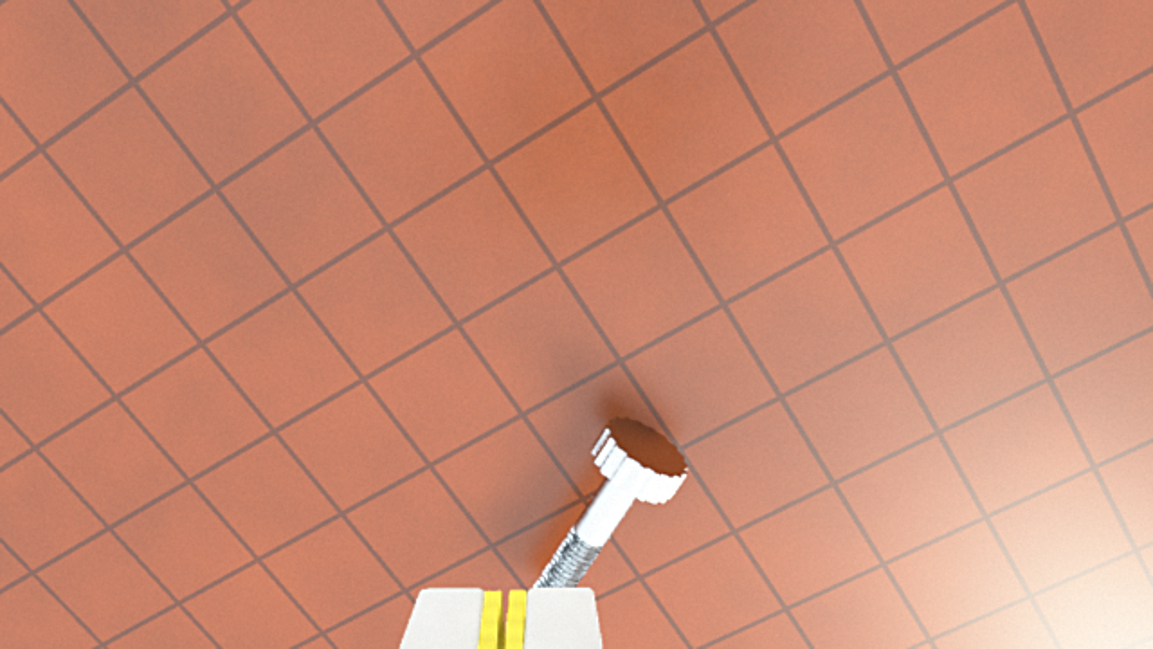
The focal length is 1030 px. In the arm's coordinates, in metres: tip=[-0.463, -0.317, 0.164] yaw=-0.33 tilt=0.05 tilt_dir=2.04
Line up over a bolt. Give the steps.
Bolt: at (629, 476)
Going straight down, the gripper lands at: (557, 322)
Gap right in the picture ≈ 0.014 m
Gap up in the picture ≈ -0.026 m
Picture right, in the arm's axes = (cos(yaw), sin(yaw)) = (cos(-0.33), sin(-0.33)) = (0.946, -0.324)
Picture up, in the arm's axes = (-sin(yaw), cos(yaw)) = (0.324, 0.946)
Move = gap right × picture right + gap up × picture up = 0.014 × (0.946, -0.324) + (-0.026) × (0.324, 0.946) = (0.005, -0.029) m
Goal = tip + move = (-0.463, -0.317) + (0.005, -0.029) = (-0.458, -0.346) m
Distance to move = √(0.005² + (-0.029)²) = 0.029 m
Lined up before moving (within 0.02 m)? 0.029 ≥ 0.02, so no
